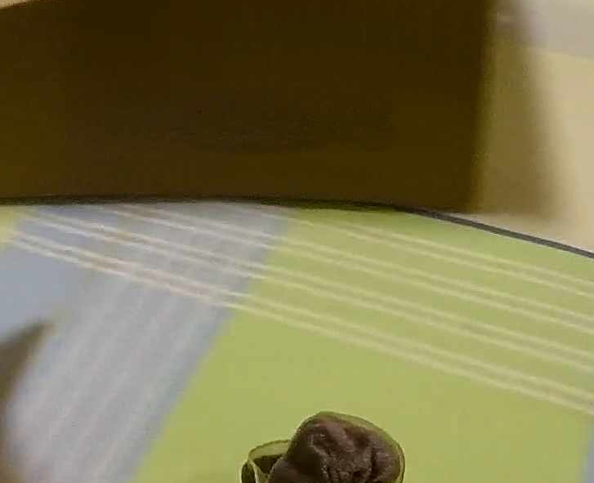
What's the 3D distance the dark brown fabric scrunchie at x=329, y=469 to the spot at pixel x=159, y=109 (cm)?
My estimate is 18.6 cm.
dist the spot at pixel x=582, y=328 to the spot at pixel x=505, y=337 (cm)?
About 3.3 cm apart.
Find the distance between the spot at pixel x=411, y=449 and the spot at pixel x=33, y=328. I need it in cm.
Around 17.4 cm.
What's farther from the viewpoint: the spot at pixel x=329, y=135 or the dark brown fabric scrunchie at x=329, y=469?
Probably the spot at pixel x=329, y=135.
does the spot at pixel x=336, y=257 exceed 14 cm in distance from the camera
Yes.
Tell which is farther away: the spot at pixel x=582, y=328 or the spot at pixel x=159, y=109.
Farther: the spot at pixel x=159, y=109
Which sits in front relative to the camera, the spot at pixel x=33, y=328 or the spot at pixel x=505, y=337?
It looks like the spot at pixel x=505, y=337 is nearer.
